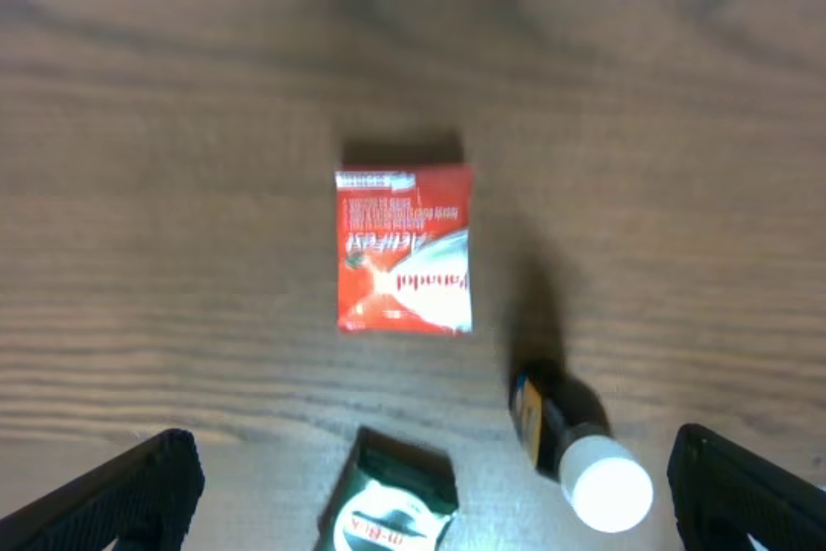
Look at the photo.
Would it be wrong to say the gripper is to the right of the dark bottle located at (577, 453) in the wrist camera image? yes
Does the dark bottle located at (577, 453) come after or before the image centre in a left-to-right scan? after
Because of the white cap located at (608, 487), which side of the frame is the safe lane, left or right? left
